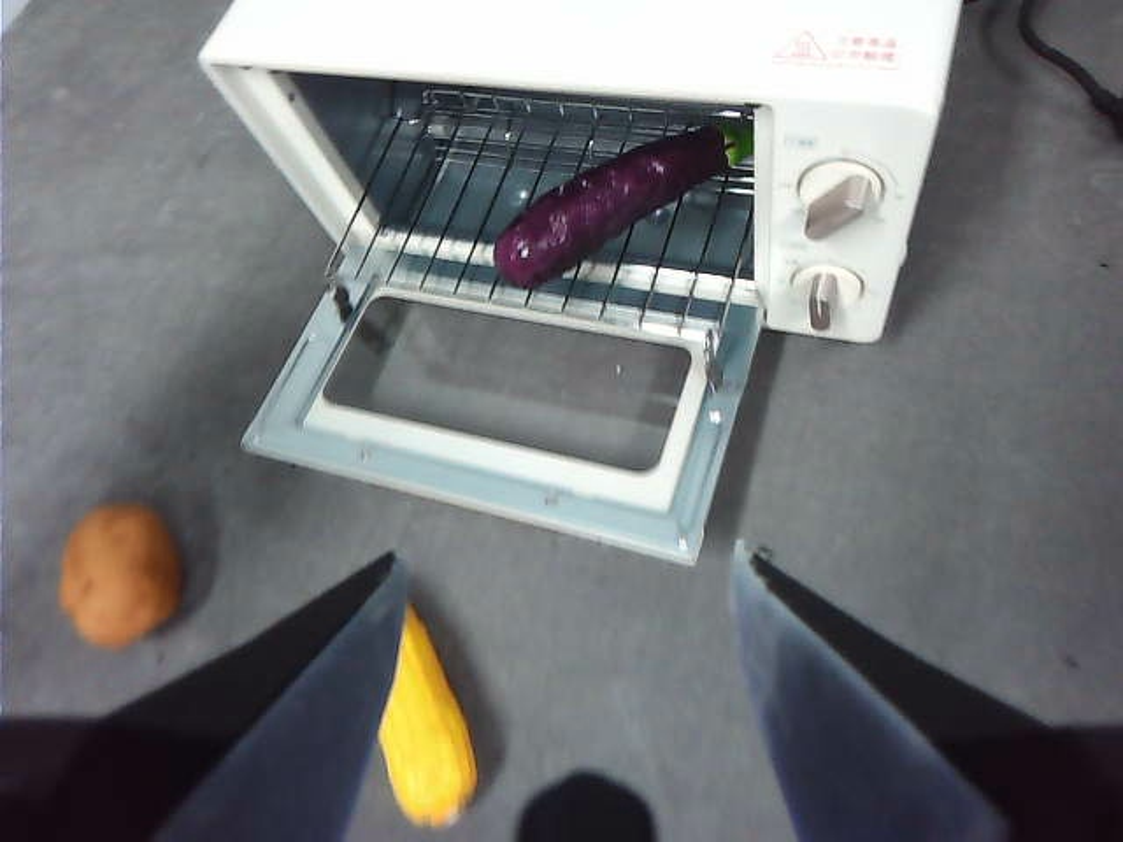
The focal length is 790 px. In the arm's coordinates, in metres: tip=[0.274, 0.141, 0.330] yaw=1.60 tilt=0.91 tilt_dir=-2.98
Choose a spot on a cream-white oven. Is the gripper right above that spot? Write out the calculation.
Cream-white oven: at (616, 39)
Spot straight below the gripper: (670, 779)
Gap right in the image ≈ 0.003 m
Gap up in the image ≈ 0.276 m
Image right, in the arm's axes = (cos(yaw), sin(yaw)) = (cos(1.60), sin(1.60)) = (-0.029, 1.000)
Image up, in the arm's axes = (-sin(yaw), cos(yaw)) = (-1.000, -0.029)
Move = gap right * image right + gap up * image up = 0.003 * (-0.029, 1.000) + 0.276 * (-1.000, -0.029) = (-0.276, -0.005) m
Target = tip + move = (0.274, 0.141) + (-0.276, -0.005) = (-0.002, 0.136) m
Distance to move = sqrt((-0.276)^2 + (-0.005)^2) = 0.276 m
Lined up (within 0.02 m)? 0.276 >= 0.02, so no
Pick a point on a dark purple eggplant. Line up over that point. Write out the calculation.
Dark purple eggplant: at (609, 204)
Spot straight below the gripper: (670, 779)
Gap right in the image ≈ -0.011 m
Gap up in the image ≈ 0.269 m
Image right, in the arm's axes = (cos(yaw), sin(yaw)) = (cos(1.60), sin(1.60)) = (-0.029, 1.000)
Image up, in the arm's axes = (-sin(yaw), cos(yaw)) = (-1.000, -0.029)
Move = gap right * image right + gap up * image up = -0.011 * (-0.029, 1.000) + 0.269 * (-1.000, -0.029) = (-0.269, -0.019) m
Target = tip + move = (0.274, 0.141) + (-0.269, -0.019) = (0.005, 0.122) m
Distance to move = sqrt((-0.269)^2 + (-0.019)^2) = 0.270 m
Lined up already (within 0.02 m)? 0.270 >= 0.02, so no
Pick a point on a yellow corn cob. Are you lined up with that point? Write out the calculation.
Yellow corn cob: at (429, 737)
Spot straight below the gripper: (670, 779)
Gap right in the image ≈ -0.118 m
Gap up in the image ≈ 0.016 m
Image right, in the arm's axes = (cos(yaw), sin(yaw)) = (cos(1.60), sin(1.60)) = (-0.029, 1.000)
Image up, in the arm's axes = (-sin(yaw), cos(yaw)) = (-1.000, -0.029)
Move = gap right * image right + gap up * image up = -0.118 * (-0.029, 1.000) + 0.016 * (-1.000, -0.029) = (-0.013, -0.118) m
Target = tip + move = (0.274, 0.141) + (-0.013, -0.118) = (0.261, 0.023) m
Distance to move = sqrt((-0.013)^2 + (-0.118)^2) = 0.119 m
Lined up (within 0.02 m)? 0.119 >= 0.02, so no
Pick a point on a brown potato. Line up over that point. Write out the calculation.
Brown potato: at (120, 576)
Spot straight below the gripper: (670, 779)
Gap right in the image ≈ -0.307 m
Gap up in the image ≈ 0.106 m
Image right, in the arm's axes = (cos(yaw), sin(yaw)) = (cos(1.60), sin(1.60)) = (-0.029, 1.000)
Image up, in the arm's axes = (-sin(yaw), cos(yaw)) = (-1.000, -0.029)
Move = gap right * image right + gap up * image up = -0.307 * (-0.029, 1.000) + 0.106 * (-1.000, -0.029) = (-0.097, -0.310) m
Target = tip + move = (0.274, 0.141) + (-0.097, -0.310) = (0.177, -0.169) m
Distance to move = sqrt((-0.097)^2 + (-0.310)^2) = 0.325 m
Lined up already (within 0.02 m)? 0.325 >= 0.02, so no
